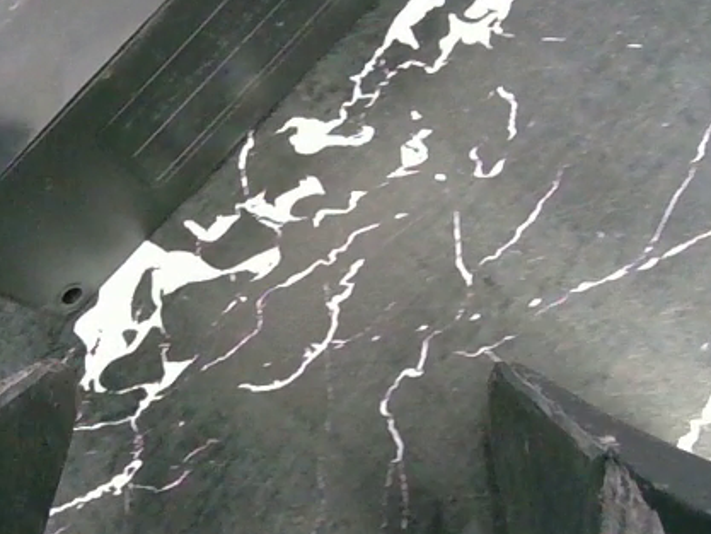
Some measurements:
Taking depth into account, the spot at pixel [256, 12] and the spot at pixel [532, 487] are 4.5in apart.
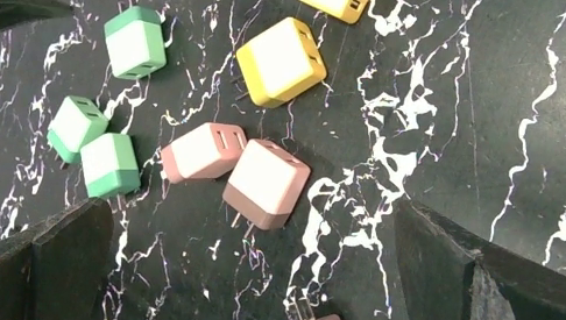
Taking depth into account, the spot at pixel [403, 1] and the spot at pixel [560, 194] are 5.3in apart.
